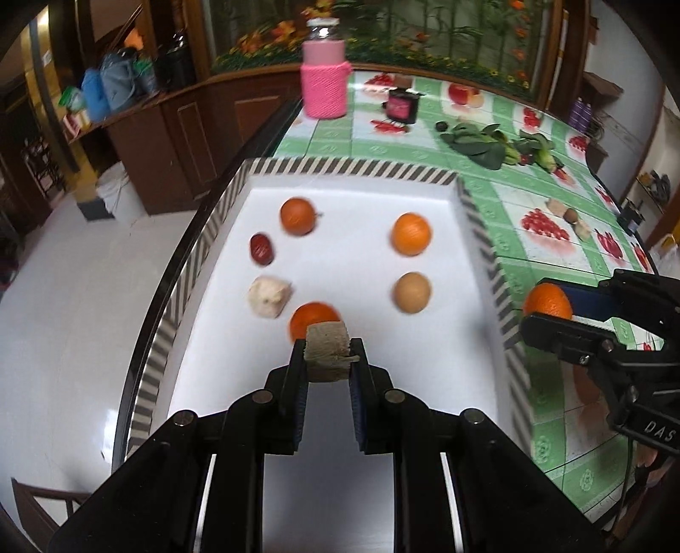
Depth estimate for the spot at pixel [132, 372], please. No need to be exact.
approximately 15 centimetres

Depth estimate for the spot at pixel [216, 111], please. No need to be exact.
approximately 106 centimetres

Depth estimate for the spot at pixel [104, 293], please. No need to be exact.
approximately 107 centimetres

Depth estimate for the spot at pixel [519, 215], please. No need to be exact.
approximately 25 centimetres

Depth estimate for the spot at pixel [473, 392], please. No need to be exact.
approximately 14 centimetres

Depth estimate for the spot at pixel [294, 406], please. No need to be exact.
approximately 8 centimetres

